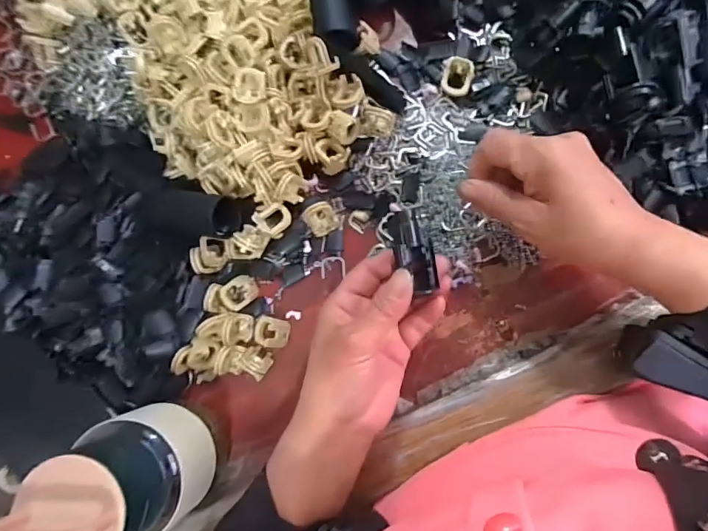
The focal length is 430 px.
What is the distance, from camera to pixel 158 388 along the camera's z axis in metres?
0.34

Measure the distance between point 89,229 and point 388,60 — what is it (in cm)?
25.7

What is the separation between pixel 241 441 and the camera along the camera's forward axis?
0.34 m

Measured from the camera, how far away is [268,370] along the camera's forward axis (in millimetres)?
341

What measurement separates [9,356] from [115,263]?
0.353 feet

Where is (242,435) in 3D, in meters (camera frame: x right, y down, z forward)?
(-0.084, 0.130, 0.341)

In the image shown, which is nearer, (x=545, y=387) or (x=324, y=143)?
(x=545, y=387)

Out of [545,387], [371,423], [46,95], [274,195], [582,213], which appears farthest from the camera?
[46,95]

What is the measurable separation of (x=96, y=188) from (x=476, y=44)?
308 mm

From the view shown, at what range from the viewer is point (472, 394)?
300 millimetres

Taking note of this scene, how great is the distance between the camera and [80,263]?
329 millimetres

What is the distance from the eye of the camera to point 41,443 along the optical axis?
0.36 m

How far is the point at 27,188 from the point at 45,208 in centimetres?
3.2

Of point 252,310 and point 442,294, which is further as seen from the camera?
point 252,310

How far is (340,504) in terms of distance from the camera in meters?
0.26

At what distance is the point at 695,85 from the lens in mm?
257

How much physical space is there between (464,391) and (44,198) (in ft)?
1.13

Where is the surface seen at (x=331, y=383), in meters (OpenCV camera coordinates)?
(-0.011, 0.066, 0.245)

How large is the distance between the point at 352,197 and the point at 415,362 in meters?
0.14

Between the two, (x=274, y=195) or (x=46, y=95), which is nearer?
(x=274, y=195)

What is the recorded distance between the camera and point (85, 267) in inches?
12.95

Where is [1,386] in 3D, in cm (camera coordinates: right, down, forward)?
(-25.6, 8.9, 34.6)

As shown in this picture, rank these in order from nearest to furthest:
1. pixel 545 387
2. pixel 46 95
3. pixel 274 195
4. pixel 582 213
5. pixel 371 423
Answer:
pixel 582 213
pixel 371 423
pixel 545 387
pixel 274 195
pixel 46 95
